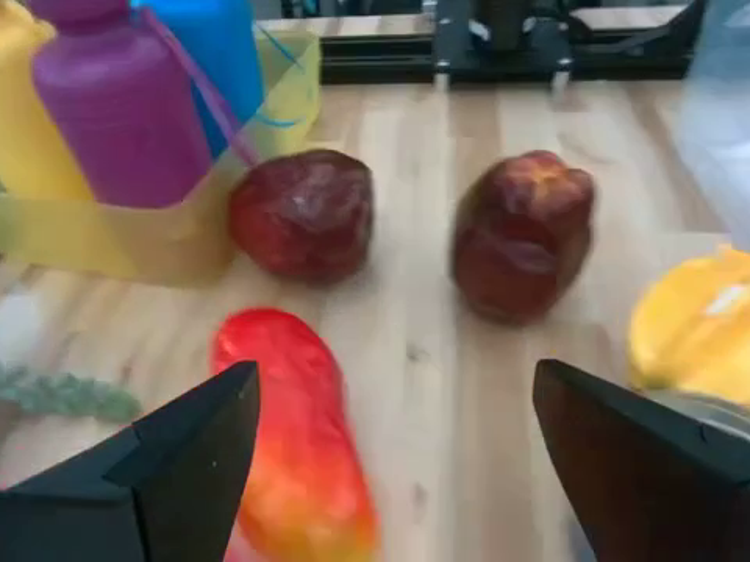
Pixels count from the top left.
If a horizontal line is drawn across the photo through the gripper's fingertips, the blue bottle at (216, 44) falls above it.
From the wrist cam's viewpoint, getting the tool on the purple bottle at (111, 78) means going up.
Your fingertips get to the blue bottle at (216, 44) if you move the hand 9.5cm left, 8.8cm up and 22.7cm forward.
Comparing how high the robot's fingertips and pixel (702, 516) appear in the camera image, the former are higher.
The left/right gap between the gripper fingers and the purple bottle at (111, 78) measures 12.5cm left.
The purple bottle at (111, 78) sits 23.2cm from the camera.
